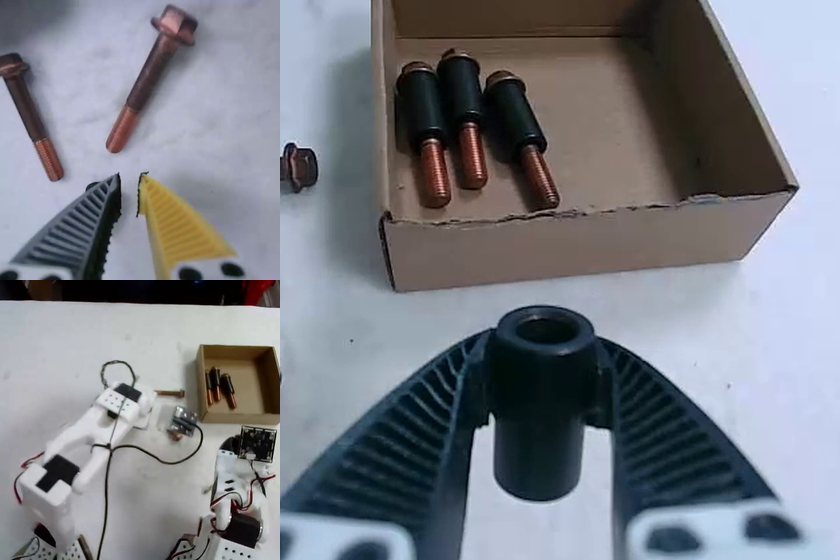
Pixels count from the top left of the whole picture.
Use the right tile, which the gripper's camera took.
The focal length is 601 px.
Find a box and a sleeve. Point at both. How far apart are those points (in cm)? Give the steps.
Box: at (570, 248), depth ≈ 22.5 cm
Sleeve: at (545, 401), depth ≈ 12.1 cm
Offset across the image ≈ 3.3 cm
Depth offset = 22.5 − 12.1 = 10.4 cm
Straight-line distance = √(offset across the image² + depth offset²) = √(3.3² + 10.4²) = 10.9 cm
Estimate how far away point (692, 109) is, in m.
0.293
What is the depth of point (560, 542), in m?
0.192
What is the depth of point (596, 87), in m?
0.308
